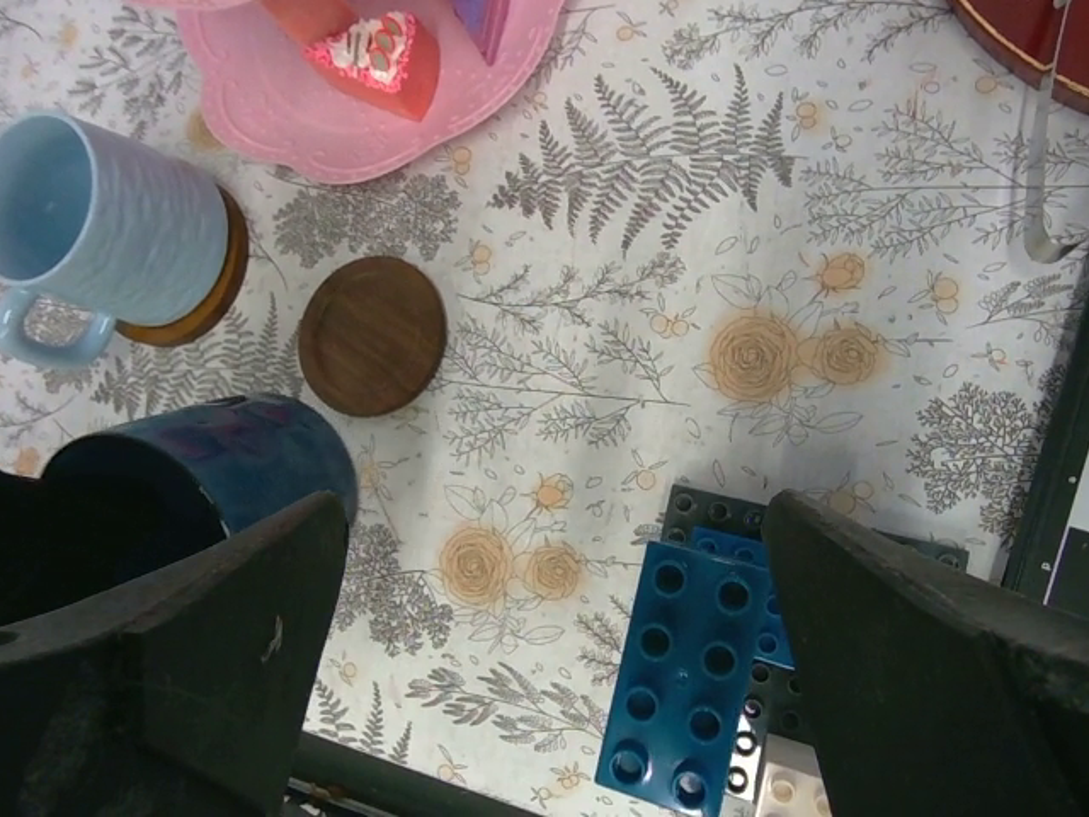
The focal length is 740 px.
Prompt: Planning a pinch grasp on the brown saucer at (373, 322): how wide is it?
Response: It measures about 88 millimetres.

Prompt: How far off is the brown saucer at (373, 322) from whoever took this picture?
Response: Somewhere near 404 millimetres.

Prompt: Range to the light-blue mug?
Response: I'd say 354 millimetres.

